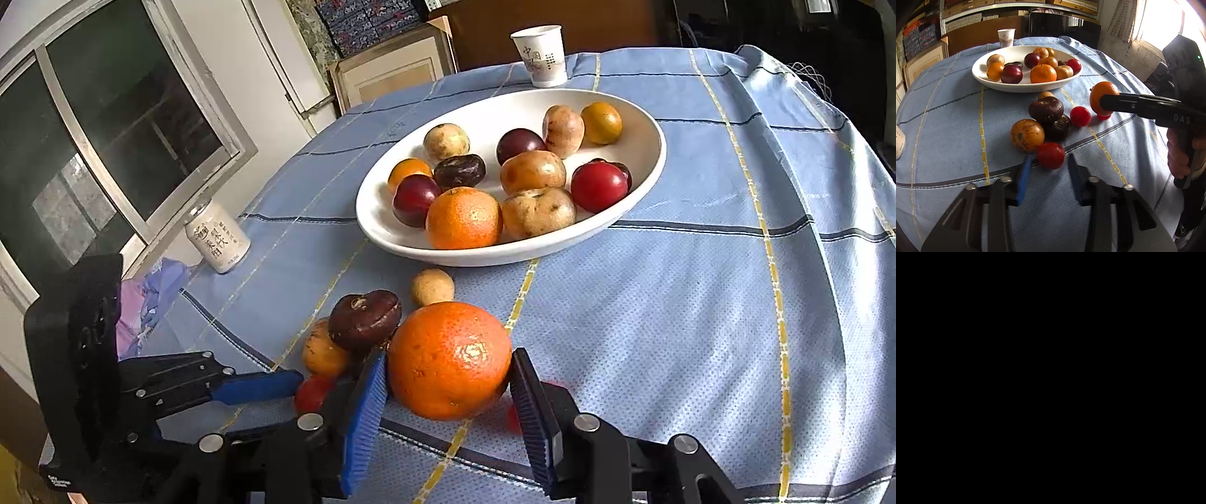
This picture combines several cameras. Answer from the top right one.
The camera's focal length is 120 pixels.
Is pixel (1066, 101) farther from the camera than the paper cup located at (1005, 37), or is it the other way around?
paper cup located at (1005, 37)

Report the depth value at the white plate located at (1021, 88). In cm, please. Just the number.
16.9

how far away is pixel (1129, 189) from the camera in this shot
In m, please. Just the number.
0.061

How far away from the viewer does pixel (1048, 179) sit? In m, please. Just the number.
0.126

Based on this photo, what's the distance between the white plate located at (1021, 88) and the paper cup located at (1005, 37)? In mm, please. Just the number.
365

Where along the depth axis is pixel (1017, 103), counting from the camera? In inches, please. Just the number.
7.6

